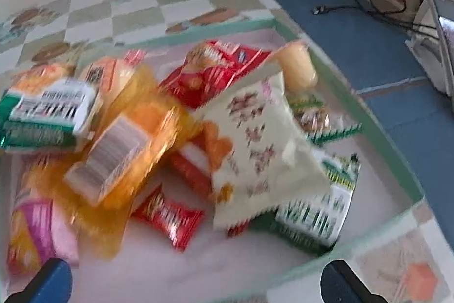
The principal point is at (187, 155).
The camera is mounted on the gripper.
Write the position of the small red candy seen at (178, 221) relative to the camera as x, y, z, in cm, using the axes x right, y down, z forward. Answer: -0.9, 3.0, 18.5
Estimate the camera-relative 3D coordinates of the barcode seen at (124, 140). Units: cm. Axes: x right, y down, z forward. Answer: -3.9, -1.8, 16.5
